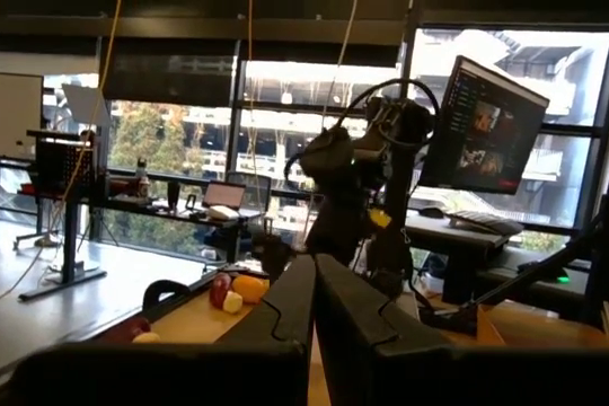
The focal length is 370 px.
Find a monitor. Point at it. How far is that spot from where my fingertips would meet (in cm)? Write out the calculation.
Where the fingertips would meet: at (315, 270), depth ≈ 11.0 cm
Monitor: at (482, 124), depth ≈ 106.8 cm
Forward = object depth - fingertip depth = 106.8 - 11.0 = 95.8 cm
Right of the fingertips ≈ 57.9 cm
Down from the fingertips ≈ -26.1 cm
Distance = √(forward² + right² + down²) = √(95.8² + 57.9² + (-26.1)²) = 114.9 cm
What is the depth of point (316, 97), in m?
3.241
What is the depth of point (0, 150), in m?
3.468
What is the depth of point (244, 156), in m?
3.405
